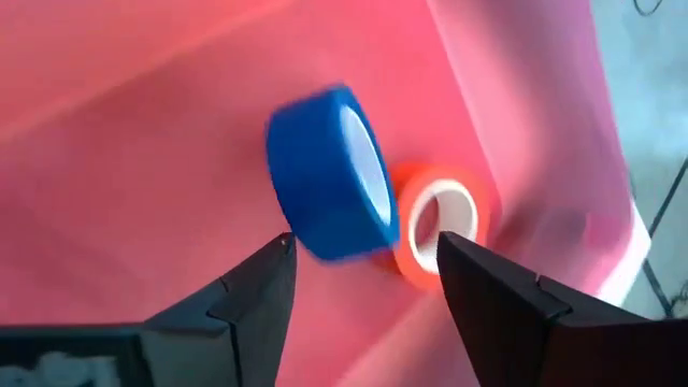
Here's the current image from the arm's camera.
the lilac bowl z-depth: No lilac bowl visible.
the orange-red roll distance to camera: 19.2 centimetres.
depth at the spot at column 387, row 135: 17.6 centimetres.
